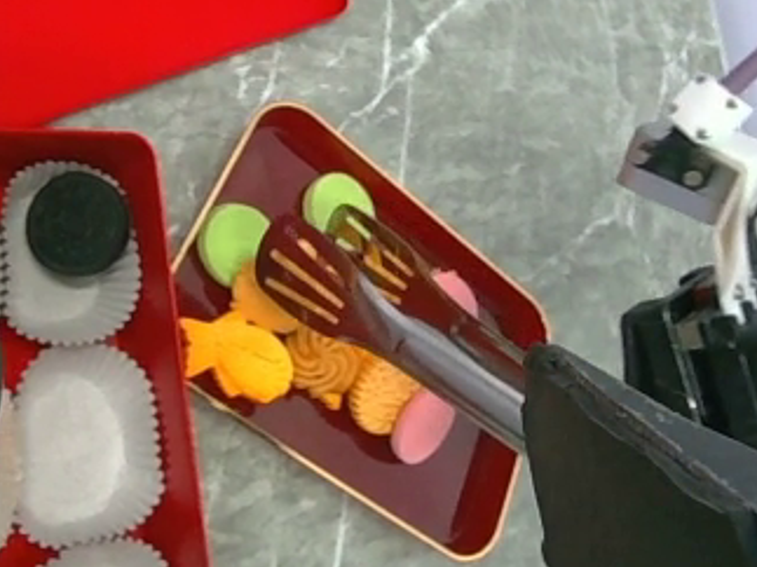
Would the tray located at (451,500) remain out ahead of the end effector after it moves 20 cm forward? no
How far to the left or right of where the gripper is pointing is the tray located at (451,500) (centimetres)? right by 9.2 cm
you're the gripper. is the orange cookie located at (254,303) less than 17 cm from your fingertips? no
